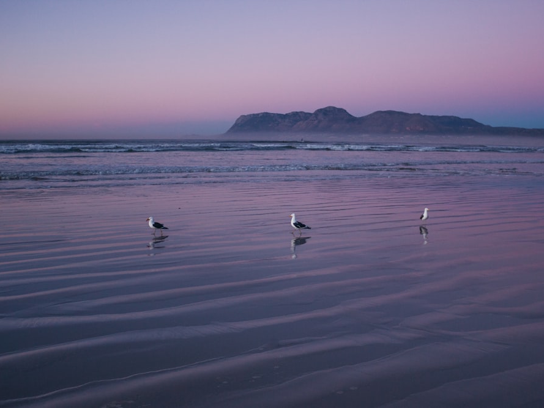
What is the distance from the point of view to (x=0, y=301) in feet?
16.2

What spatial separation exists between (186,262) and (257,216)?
3.90 meters

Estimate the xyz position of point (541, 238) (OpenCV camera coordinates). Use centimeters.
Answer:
(465, 60, 793)

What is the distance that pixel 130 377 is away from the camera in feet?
11.1

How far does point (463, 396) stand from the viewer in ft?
10.1

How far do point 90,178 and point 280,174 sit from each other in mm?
8202

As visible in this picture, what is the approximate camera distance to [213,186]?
16.5 m

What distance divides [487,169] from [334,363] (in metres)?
24.7

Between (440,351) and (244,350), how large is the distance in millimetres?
1585

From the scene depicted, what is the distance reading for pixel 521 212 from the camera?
10761mm

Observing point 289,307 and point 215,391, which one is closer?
point 215,391

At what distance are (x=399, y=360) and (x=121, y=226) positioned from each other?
22.8 ft

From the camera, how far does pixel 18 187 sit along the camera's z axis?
52.6 ft

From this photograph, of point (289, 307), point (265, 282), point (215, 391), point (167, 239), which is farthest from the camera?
point (167, 239)

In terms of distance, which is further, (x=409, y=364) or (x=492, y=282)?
(x=492, y=282)

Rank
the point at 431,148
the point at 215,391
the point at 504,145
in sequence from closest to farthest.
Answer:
1. the point at 215,391
2. the point at 431,148
3. the point at 504,145

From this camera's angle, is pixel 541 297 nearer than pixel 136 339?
No

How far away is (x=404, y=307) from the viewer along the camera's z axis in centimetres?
469

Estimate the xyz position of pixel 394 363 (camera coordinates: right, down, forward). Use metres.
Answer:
(0.94, 1.22, 3.54)

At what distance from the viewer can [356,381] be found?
328 centimetres

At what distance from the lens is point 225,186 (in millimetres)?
16475

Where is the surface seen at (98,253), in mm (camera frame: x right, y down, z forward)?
(-2586, 738, 7033)

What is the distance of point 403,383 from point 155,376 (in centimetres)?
176
